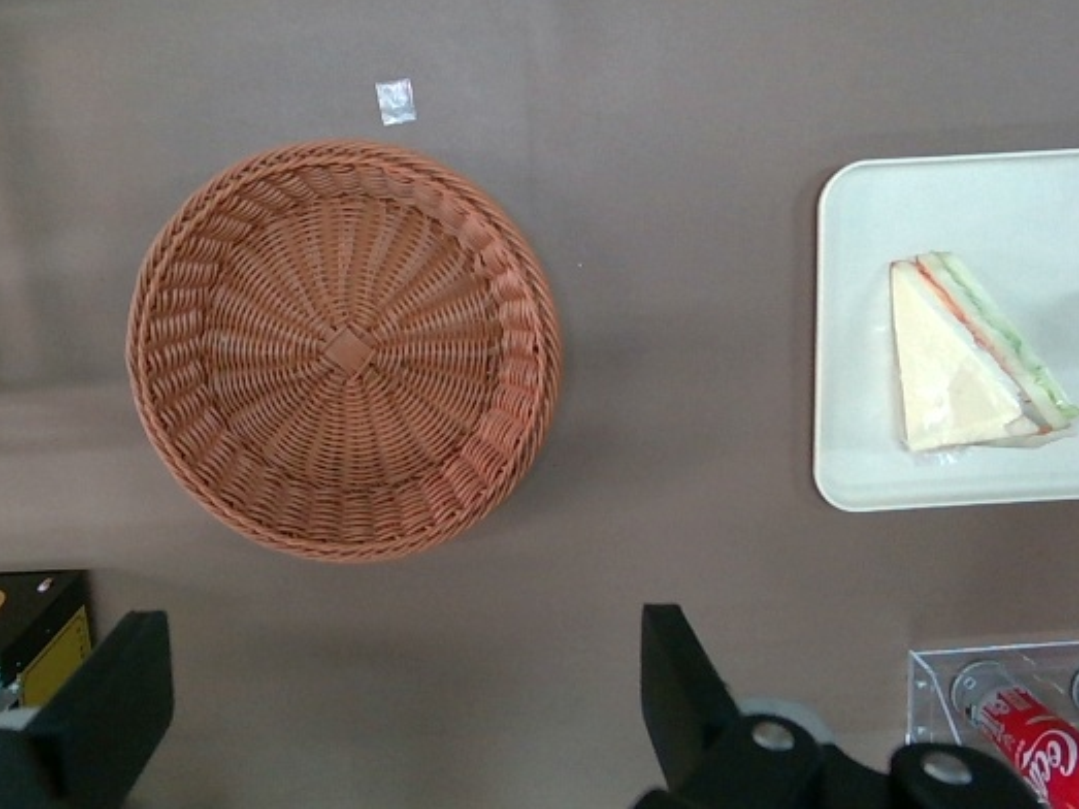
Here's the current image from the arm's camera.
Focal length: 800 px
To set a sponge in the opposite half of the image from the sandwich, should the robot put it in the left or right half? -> left
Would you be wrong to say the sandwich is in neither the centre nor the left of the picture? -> no
